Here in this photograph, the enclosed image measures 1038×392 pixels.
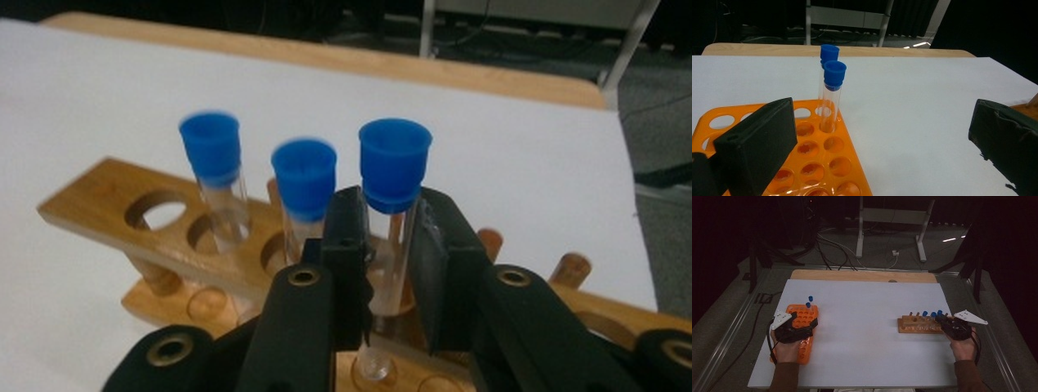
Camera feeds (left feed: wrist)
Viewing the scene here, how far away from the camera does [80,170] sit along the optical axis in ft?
0.98

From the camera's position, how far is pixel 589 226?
9.15 inches

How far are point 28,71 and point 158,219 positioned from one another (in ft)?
1.09

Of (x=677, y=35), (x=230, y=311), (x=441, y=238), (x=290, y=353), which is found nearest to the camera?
(x=290, y=353)

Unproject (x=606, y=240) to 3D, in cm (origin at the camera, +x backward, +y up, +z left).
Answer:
(-22.5, -2.7, -15.8)

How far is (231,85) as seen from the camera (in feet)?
1.26

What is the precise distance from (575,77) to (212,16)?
59.95 inches

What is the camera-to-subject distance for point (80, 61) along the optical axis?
445 mm

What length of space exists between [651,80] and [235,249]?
199.0 cm

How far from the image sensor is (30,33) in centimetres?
51.4

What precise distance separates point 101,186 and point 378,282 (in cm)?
12.7

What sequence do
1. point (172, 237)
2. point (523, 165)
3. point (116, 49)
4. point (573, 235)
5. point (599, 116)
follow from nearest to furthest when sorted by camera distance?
point (172, 237), point (573, 235), point (523, 165), point (599, 116), point (116, 49)

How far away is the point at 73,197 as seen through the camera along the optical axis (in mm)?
147

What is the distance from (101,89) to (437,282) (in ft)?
1.44

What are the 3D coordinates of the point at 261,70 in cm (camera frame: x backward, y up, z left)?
(-40.5, 13.6, 9.1)

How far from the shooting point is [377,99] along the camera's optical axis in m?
0.35

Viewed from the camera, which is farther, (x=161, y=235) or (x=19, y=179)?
(x=19, y=179)

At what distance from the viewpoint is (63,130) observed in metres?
0.34

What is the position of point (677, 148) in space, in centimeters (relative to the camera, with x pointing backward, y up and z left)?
(-123.0, 16.1, -110.4)

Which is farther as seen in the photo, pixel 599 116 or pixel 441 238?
pixel 599 116

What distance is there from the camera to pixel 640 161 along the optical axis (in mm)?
1193

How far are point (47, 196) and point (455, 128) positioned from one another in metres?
0.32

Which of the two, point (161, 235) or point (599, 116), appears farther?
point (599, 116)
